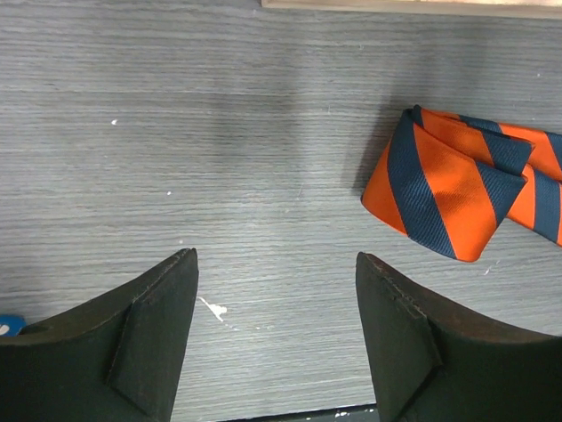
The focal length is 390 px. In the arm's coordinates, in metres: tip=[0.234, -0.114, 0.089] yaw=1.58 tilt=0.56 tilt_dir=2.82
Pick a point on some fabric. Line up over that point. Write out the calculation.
Fabric: pixel (471, 172)
Going straight down, the gripper lands at: (249, 197)
Error right in the image ≈ 0.095 m
Error up in the image ≈ 0.025 m
Image right, in the arm's axes = (cos(yaw), sin(yaw)) = (cos(1.58), sin(1.58)) = (-0.009, 1.000)
Image up, in the arm's axes = (-sin(yaw), cos(yaw)) = (-1.000, -0.009)
Move = error right × image right + error up × image up = 0.095 × (-0.009, 1.000) + 0.025 × (-1.000, -0.009) = (-0.026, 0.095) m
Target = tip + move = (0.234, -0.114) + (-0.026, 0.095) = (0.208, -0.019) m
Length of the move = √((-0.026)² + 0.095²) = 0.098 m
Lined up before the move (within 0.02 m)? 0.098 ≥ 0.02, so no
